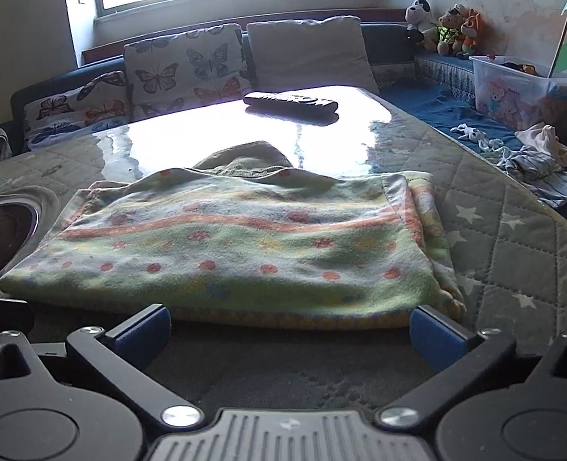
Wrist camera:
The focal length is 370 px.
Prompt: What's the 3D distance the spot at pixel x=43, y=285 to the spot at pixel x=415, y=198? Measure in inches. A rough figure will do. Tell me briefly.
Response: I get 11 inches.

Prompt: What's the 3D distance the spot at pixel x=196, y=82 to the spot at pixel x=171, y=305? Measure in inches. A rough figure will do. Tell me briefly.
Response: I get 66 inches.

Prompt: What's the 3D distance the spot at pixel x=180, y=223 to the spot at pixel x=9, y=190? Measure in inches. A rough figure will do. Tell me briefly.
Response: I get 15 inches.

Prompt: Which is at less depth: the spot at pixel x=415, y=100 or the spot at pixel x=171, y=305? Tell me briefly.
Response: Pretty sure it's the spot at pixel x=171, y=305.

Prompt: Say which is nearer to the lens: the spot at pixel x=180, y=223 or the spot at pixel x=196, y=82. Tell me briefly.
Response: Closer: the spot at pixel x=180, y=223

Prompt: Say the depth of the spot at pixel x=43, y=285. Measure in inches. A rough figure will do. Tell me briefly.
Response: I'd estimate 8 inches.

Prompt: Can you see whether the spot at pixel x=9, y=190 or the spot at pixel x=415, y=198 is farther from the camera? Tell me briefly.
Response: The spot at pixel x=9, y=190, by depth.

